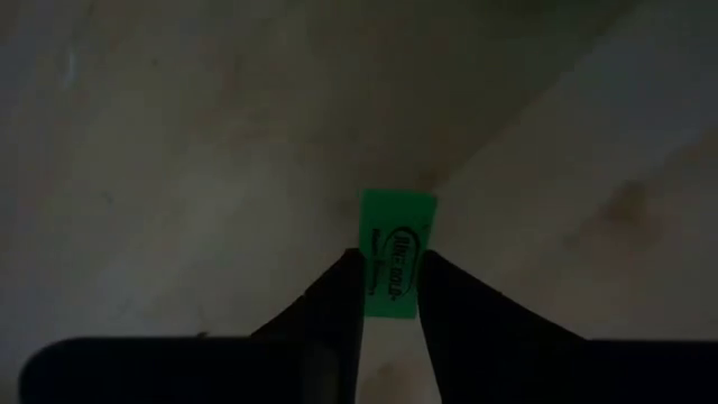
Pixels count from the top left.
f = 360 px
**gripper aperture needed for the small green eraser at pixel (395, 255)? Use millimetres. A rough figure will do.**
around 17 mm

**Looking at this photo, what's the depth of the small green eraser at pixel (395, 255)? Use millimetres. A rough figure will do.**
around 102 mm

